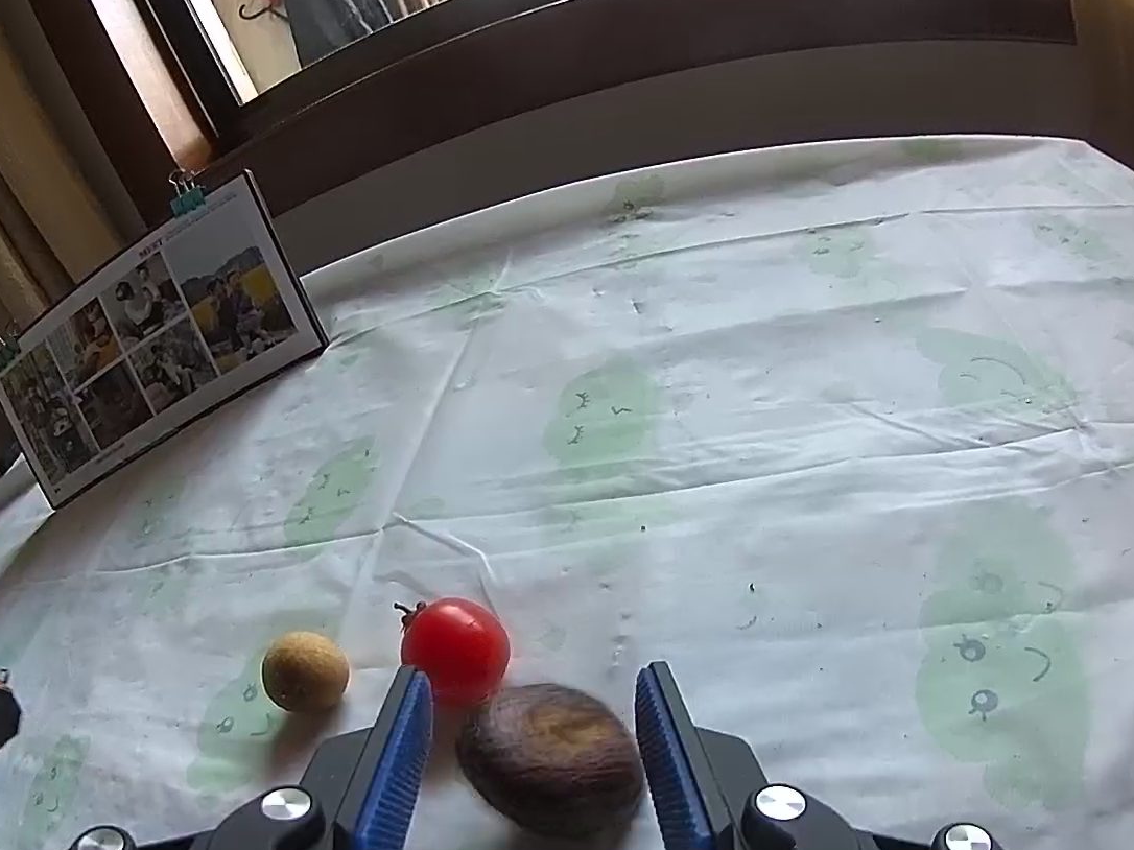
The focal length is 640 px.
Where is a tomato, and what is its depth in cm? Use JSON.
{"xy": [454, 637], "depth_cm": 16.3}
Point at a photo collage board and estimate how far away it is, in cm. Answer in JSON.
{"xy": [199, 311], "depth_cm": 40.0}
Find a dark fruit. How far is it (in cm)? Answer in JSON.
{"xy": [547, 754], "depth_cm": 10.4}
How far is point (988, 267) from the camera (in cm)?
22.7
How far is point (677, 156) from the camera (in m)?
0.62
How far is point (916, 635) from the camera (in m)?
0.14
